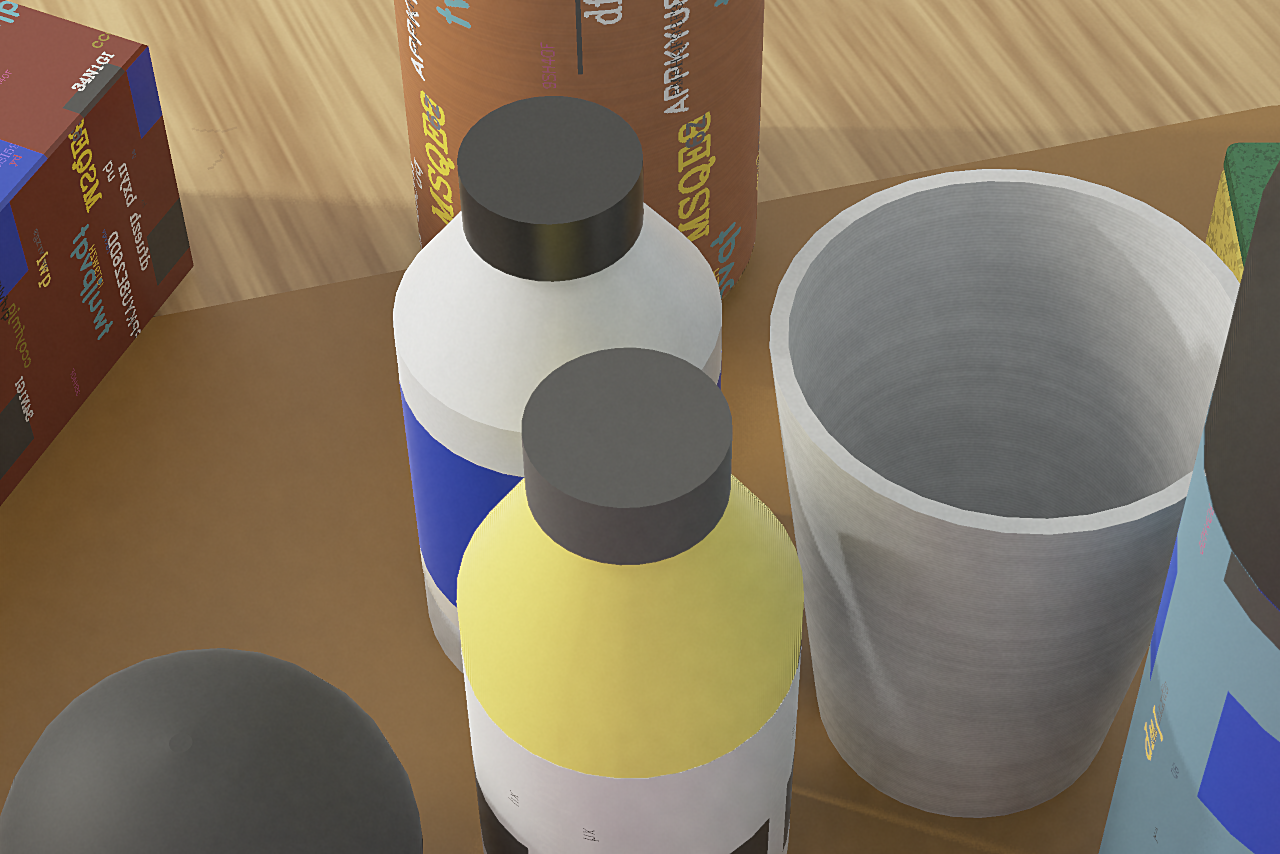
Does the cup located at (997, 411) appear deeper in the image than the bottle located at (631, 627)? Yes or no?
yes
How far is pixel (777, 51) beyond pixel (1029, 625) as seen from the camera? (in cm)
19.8
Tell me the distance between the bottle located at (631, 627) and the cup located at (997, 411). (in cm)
12.2
